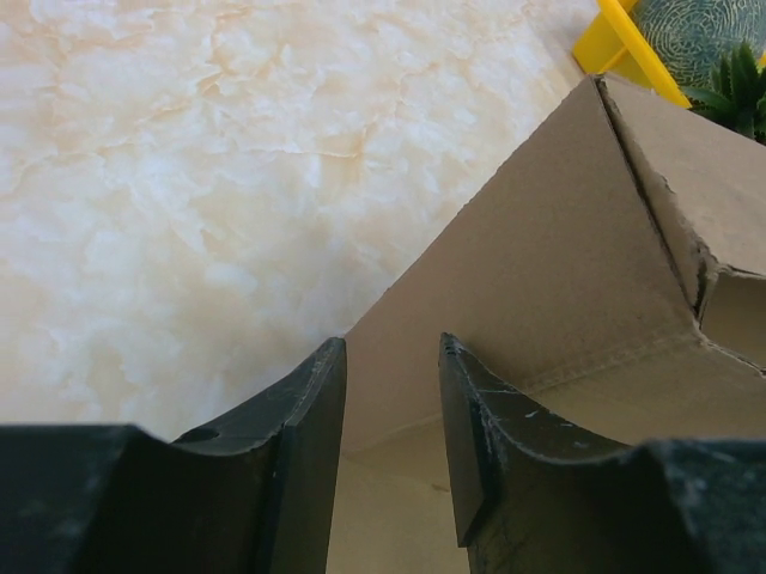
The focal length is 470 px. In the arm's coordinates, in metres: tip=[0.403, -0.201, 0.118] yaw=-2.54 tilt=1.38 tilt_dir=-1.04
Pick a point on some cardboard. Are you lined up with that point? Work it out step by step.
Cardboard: at (600, 274)
Going straight down, the gripper lands at: (318, 415)
Error right in the image ≈ 0.022 m
Error up in the image ≈ -0.004 m
Image right, in the arm's axes = (cos(yaw), sin(yaw)) = (cos(-2.54), sin(-2.54)) = (-0.824, -0.566)
Image up, in the arm's axes = (-sin(yaw), cos(yaw)) = (0.566, -0.824)
Move = error right × image right + error up × image up = 0.022 × (-0.824, -0.566) + (-0.004) × (0.566, -0.824) = (-0.020, -0.009) m
Target = tip + move = (0.403, -0.201) + (-0.020, -0.009) = (0.383, -0.210) m
Distance to move = √((-0.020)² + (-0.009)²) = 0.022 m
Lined up (within 0.02 m)? 0.022 ≥ 0.02, so no
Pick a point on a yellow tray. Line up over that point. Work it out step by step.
Yellow tray: at (613, 47)
Going straight down, the gripper lands at: (318, 415)
Error right in the image ≈ 0.235 m
Error up in the image ≈ 0.346 m
Image right, in the arm's axes = (cos(yaw), sin(yaw)) = (cos(-2.54), sin(-2.54)) = (-0.824, -0.566)
Image up, in the arm's axes = (-sin(yaw), cos(yaw)) = (0.566, -0.824)
Move = error right × image right + error up × image up = 0.235 × (-0.824, -0.566) + 0.346 × (0.566, -0.824) = (0.002, -0.418) m
Target = tip + move = (0.403, -0.201) + (0.002, -0.418) = (0.405, -0.619) m
Distance to move = √(0.002² + (-0.418)²) = 0.418 m
Lined up to begin with (within 0.02 m)? 0.418 ≥ 0.02, so no
